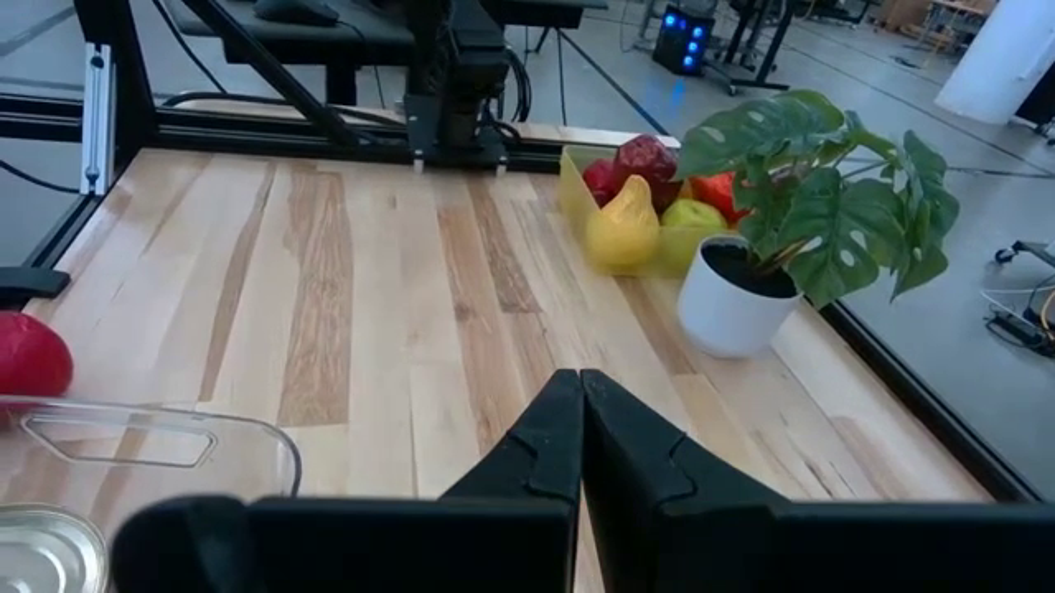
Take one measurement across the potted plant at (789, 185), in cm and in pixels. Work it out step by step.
Real span ≈ 15.9 cm
Endpoints: (756, 101), (835, 300)
Span in pixels = √((835 − 756)² + (300 − 101)²) = 214 px
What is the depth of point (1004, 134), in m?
5.062
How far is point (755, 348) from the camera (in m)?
0.484
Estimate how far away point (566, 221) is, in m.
0.644
